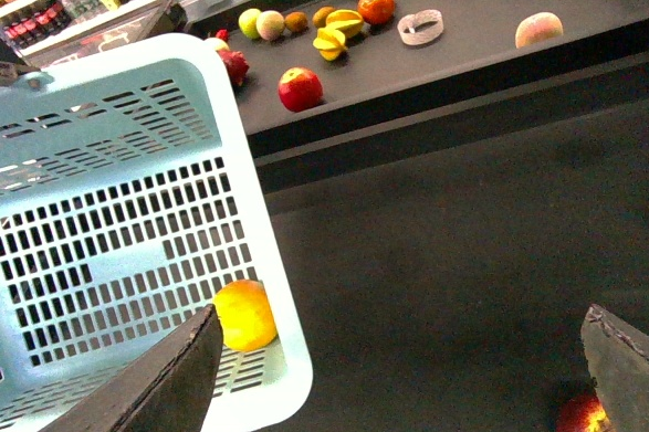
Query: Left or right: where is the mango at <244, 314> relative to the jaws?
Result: left
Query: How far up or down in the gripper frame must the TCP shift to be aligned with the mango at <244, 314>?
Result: Move 211 mm down.
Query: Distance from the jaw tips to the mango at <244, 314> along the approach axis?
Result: Around 229 mm forward.
